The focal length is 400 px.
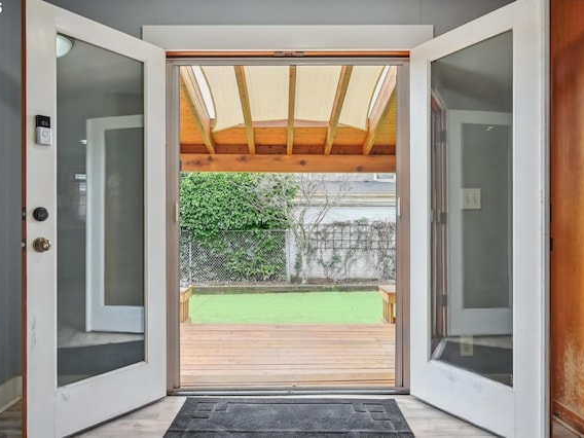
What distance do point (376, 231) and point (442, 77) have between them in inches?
194

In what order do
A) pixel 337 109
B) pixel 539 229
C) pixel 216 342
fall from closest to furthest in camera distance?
pixel 539 229 < pixel 216 342 < pixel 337 109

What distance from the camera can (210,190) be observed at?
22.8ft

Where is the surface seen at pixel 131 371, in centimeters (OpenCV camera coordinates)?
(-82, 77, 201)

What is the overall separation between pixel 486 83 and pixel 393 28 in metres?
0.59

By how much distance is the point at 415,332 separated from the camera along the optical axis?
217 cm

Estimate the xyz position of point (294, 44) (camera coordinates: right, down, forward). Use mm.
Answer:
(13, -947, 2175)

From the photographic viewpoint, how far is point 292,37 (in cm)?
217

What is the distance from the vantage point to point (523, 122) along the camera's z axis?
175 centimetres

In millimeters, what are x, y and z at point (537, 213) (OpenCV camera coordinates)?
(1034, -24, 1709)

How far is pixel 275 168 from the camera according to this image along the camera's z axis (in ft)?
18.5

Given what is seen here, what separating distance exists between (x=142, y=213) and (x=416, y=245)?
147 cm

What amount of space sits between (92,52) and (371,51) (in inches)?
56.8

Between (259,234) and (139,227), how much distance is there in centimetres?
458

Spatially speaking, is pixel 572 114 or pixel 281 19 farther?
pixel 281 19

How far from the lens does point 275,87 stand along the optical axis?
14.4 feet

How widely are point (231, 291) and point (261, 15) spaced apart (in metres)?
4.92

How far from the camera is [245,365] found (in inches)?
116

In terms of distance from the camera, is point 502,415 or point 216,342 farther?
point 216,342

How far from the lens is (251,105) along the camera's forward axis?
4.80 meters

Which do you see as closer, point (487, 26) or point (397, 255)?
point (487, 26)

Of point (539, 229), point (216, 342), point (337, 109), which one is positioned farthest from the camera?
point (337, 109)

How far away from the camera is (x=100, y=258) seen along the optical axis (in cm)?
197
